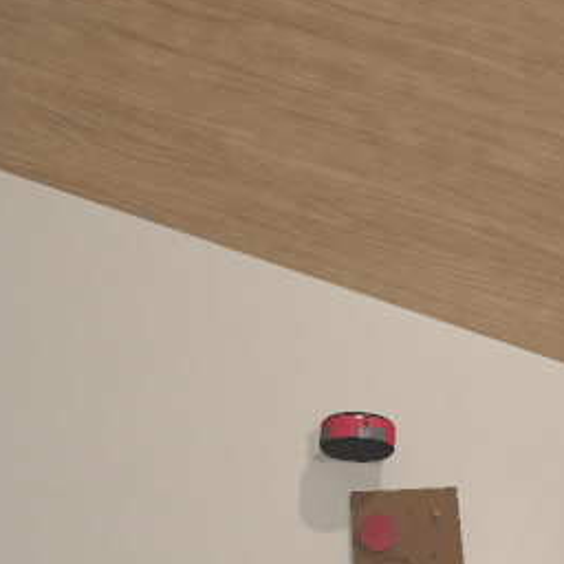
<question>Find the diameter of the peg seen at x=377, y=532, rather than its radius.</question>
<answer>1.7 inches</answer>
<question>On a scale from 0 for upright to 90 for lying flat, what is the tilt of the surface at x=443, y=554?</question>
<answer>89 degrees</answer>
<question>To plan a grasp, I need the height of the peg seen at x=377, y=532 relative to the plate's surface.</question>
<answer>0.4 inches</answer>
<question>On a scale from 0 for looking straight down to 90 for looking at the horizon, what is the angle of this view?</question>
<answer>27 degrees</answer>
